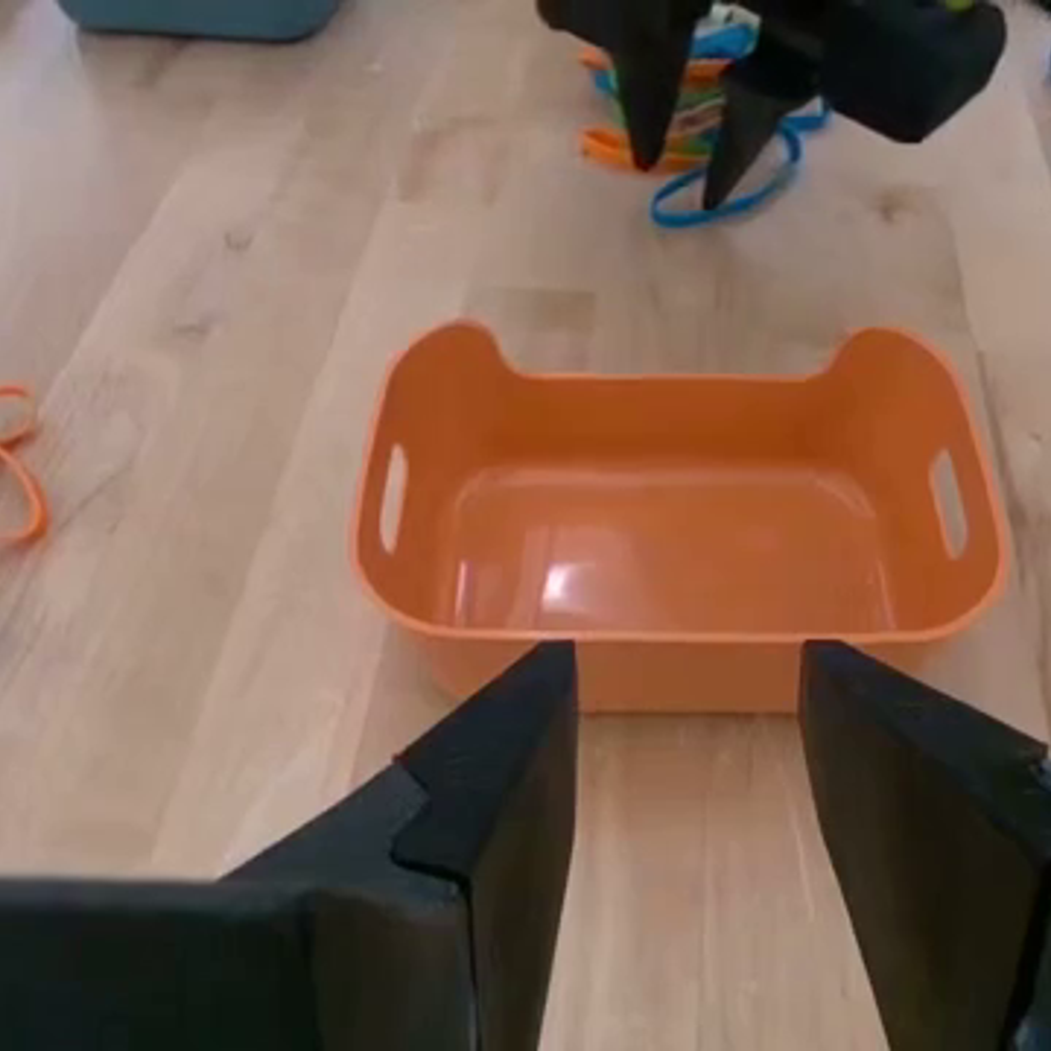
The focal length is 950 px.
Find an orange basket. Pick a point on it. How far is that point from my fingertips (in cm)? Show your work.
Where the fingertips would meet: pixel (691, 699), depth ≈ 11.0 cm
Orange basket: pixel (670, 541), depth ≈ 28.7 cm
Forward = object depth − fingertip depth = 28.7 − 11.0 = 17.7 cm
Right of the fingertips ≈ 1.0 cm
Down from the fingertips ≈ -1.7 cm
Straight-line distance = √(forward² + right² + down²) = √(17.7² + 1.0² + (-1.7)²) = 17.8 cm
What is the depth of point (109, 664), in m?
0.27
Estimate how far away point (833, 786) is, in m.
0.10
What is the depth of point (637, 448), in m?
0.30
